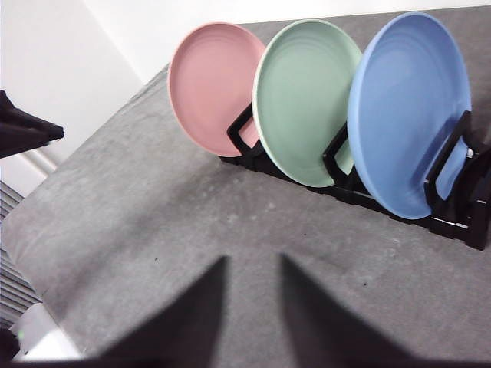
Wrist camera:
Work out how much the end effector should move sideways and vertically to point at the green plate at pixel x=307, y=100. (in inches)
right 2.7 inches, then up 0.5 inches
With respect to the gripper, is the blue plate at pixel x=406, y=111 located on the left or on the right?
right
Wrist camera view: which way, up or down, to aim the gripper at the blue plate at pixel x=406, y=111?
up
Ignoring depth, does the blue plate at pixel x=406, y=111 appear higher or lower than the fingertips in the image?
higher
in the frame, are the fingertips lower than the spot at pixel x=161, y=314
no
